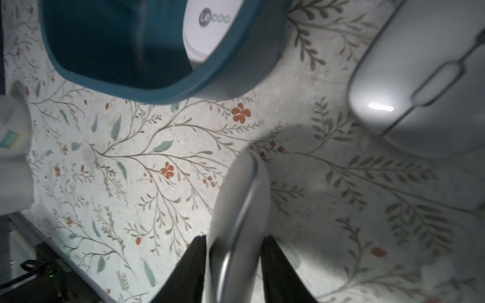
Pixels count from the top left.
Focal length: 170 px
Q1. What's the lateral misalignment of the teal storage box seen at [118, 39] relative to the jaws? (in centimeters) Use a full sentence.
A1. The left/right displacement of the teal storage box seen at [118, 39] relative to the tool tip is 10.4 centimeters to the left.

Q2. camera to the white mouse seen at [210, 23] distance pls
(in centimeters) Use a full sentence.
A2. The camera sees the white mouse seen at [210, 23] at a depth of 9.2 centimeters.

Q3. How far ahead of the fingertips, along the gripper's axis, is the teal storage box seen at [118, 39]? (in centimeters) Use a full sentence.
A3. The forward distance from the fingertips along the gripper's pointing direction to the teal storage box seen at [118, 39] is 10.8 centimeters.

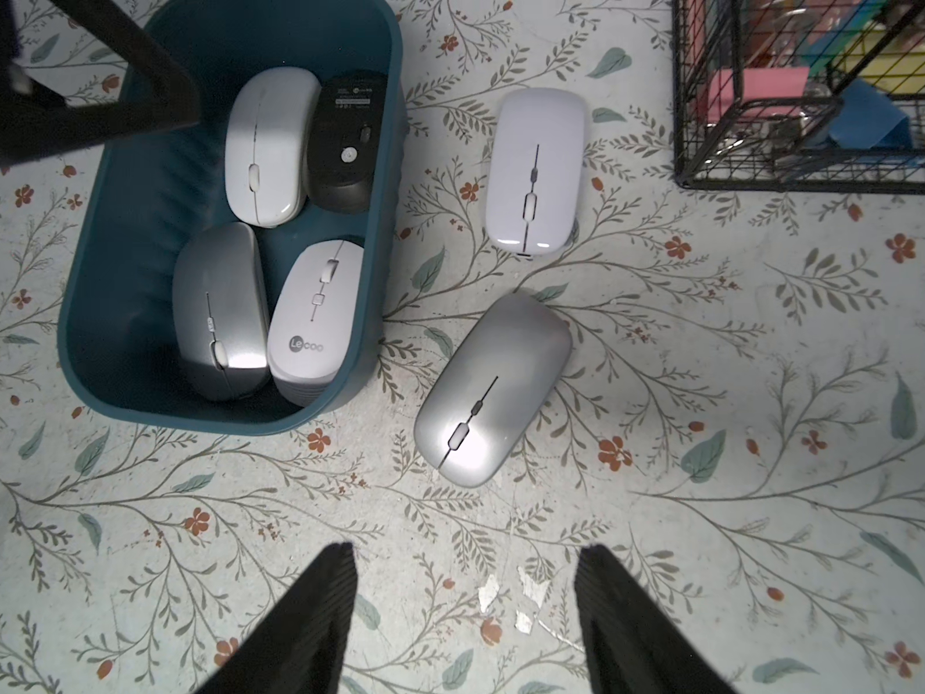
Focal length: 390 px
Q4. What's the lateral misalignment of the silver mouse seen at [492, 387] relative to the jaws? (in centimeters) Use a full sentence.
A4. The left/right displacement of the silver mouse seen at [492, 387] relative to the tool tip is 1.0 centimeters to the right.

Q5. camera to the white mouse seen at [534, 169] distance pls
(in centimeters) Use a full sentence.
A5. The camera sees the white mouse seen at [534, 169] at a depth of 24.0 centimeters.

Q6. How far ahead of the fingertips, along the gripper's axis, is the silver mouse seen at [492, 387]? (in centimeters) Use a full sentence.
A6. The forward distance from the fingertips along the gripper's pointing direction to the silver mouse seen at [492, 387] is 12.3 centimeters.

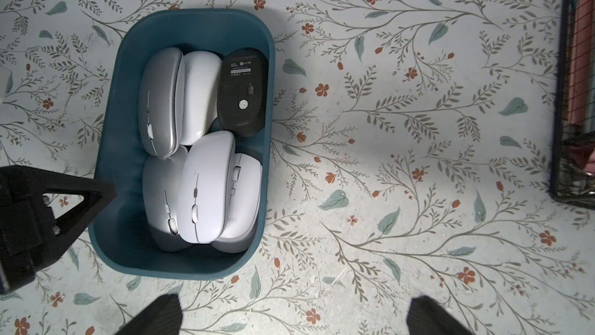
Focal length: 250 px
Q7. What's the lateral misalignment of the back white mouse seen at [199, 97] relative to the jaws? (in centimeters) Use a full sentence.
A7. The left/right displacement of the back white mouse seen at [199, 97] relative to the tool tip is 11.3 centimeters to the left.

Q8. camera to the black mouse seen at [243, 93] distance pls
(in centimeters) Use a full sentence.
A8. The camera sees the black mouse seen at [243, 93] at a depth of 26.7 centimeters.

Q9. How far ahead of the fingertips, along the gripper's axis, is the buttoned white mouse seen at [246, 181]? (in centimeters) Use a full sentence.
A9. The forward distance from the fingertips along the gripper's pointing direction to the buttoned white mouse seen at [246, 181] is 16.0 centimeters.

